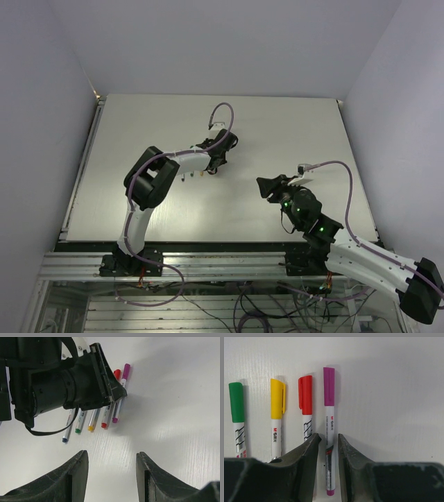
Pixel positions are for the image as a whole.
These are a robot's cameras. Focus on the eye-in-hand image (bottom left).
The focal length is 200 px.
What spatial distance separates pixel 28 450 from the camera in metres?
0.541

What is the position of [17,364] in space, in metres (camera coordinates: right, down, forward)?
(-0.100, -0.059, 0.226)

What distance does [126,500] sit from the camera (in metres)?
0.301

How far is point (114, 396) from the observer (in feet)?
1.187

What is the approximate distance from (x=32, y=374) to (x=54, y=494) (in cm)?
20.1

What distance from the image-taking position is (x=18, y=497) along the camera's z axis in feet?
0.219

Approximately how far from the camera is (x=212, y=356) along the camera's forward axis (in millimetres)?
331

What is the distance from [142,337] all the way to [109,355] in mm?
93

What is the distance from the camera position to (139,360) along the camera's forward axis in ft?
1.439

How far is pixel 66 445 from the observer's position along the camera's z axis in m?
0.454

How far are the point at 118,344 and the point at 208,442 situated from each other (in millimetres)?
350

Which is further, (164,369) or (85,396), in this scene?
(164,369)

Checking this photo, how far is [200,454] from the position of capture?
0.882 feet

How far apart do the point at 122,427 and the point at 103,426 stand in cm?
4.3

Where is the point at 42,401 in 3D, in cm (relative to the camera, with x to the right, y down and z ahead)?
(-8.4, -2.3, 25.8)

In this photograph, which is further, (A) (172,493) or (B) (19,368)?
(B) (19,368)

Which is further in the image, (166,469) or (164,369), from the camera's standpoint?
(164,369)
